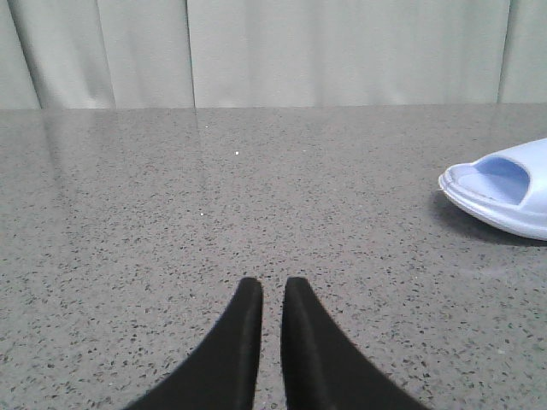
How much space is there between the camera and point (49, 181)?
15.40 inches

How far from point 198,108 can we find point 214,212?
1.045 feet

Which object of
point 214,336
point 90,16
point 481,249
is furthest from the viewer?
point 90,16

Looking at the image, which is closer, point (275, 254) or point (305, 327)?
point (305, 327)

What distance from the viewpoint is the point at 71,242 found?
0.29 meters

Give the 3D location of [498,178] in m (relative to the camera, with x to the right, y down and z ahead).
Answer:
(0.169, -0.008, 0.319)

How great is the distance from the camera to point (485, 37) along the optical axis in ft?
1.86

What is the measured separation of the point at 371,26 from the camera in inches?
22.39

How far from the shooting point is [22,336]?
0.707ft

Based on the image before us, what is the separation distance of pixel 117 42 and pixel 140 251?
0.39 metres

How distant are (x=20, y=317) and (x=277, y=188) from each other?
0.684 feet

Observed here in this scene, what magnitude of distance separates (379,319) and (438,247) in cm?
8.5

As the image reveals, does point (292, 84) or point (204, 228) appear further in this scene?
point (292, 84)

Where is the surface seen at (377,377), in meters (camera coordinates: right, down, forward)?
(0.017, 0.032, 0.071)

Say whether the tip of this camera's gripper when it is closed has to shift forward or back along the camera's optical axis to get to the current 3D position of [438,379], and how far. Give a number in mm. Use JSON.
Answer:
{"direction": "forward", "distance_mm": 70}

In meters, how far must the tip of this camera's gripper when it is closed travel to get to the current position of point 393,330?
0.12

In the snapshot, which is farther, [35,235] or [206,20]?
[206,20]

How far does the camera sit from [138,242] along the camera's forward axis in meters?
0.29

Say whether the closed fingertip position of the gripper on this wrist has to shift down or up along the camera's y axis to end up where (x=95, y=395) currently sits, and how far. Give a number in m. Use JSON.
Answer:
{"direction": "down", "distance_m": 0.056}

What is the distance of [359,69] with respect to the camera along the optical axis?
1.945 feet

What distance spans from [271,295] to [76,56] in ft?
1.63

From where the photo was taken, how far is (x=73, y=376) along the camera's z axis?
0.631ft

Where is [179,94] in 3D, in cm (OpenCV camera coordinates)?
(-13.5, -13.4, 60.4)

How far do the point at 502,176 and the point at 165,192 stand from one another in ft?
0.88

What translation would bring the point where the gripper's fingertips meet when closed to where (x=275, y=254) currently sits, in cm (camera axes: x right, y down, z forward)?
(0.1, 1.0, 16.0)

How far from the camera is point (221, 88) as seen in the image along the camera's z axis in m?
0.60

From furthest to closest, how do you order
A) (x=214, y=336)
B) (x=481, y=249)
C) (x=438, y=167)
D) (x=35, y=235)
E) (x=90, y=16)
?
(x=90, y=16) > (x=438, y=167) > (x=35, y=235) > (x=481, y=249) > (x=214, y=336)
